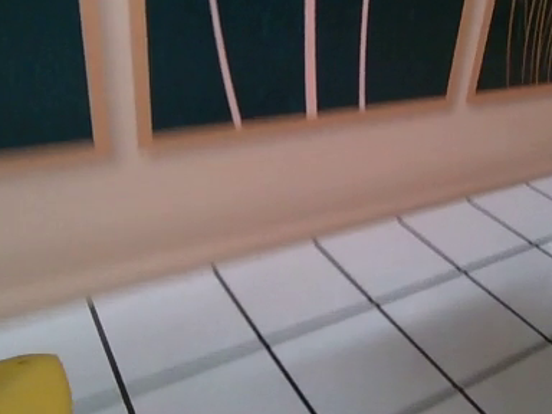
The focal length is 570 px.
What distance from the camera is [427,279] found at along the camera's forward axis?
1.621 ft

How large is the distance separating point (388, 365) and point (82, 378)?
0.678ft

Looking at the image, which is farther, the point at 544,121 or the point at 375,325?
the point at 544,121

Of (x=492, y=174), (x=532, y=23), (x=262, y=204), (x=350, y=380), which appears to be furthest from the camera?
(x=492, y=174)

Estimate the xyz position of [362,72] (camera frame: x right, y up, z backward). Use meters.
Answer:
(0.081, 0.125, -0.517)

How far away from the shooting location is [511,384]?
1.287 feet

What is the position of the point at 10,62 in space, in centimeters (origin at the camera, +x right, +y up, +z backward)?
(-17.2, 9.5, -38.6)

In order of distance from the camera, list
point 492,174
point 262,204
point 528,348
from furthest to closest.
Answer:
point 492,174
point 262,204
point 528,348

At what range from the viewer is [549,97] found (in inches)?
25.93

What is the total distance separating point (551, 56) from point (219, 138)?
0.414 metres

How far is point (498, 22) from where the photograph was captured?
0.565 meters

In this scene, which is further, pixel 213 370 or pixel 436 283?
pixel 436 283

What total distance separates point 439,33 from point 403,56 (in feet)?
0.153

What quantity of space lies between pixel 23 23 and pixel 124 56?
0.066 m

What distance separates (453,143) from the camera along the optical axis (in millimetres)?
615

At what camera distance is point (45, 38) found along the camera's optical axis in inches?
15.28

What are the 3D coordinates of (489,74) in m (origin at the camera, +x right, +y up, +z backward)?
(0.233, 0.145, -0.594)

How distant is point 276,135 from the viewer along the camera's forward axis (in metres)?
0.506

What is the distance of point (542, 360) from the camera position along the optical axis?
413 millimetres

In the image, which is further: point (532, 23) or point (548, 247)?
point (532, 23)

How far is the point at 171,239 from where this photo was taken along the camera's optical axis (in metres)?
0.503

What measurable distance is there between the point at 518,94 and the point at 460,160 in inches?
4.12

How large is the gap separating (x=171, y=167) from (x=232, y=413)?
0.201 m
